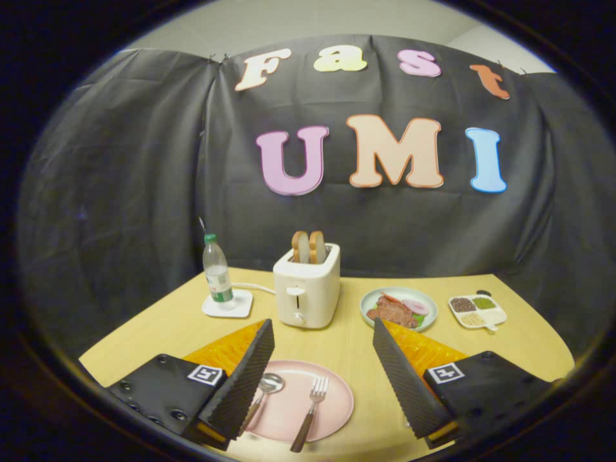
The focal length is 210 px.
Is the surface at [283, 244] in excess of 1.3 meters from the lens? nope
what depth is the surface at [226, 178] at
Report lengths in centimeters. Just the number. 84.1
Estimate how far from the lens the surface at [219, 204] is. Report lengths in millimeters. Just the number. 873
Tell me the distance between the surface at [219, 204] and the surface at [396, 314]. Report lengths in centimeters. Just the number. 83.2
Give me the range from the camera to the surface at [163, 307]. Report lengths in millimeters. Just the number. 475
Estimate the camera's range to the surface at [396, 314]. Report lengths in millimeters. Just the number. 402
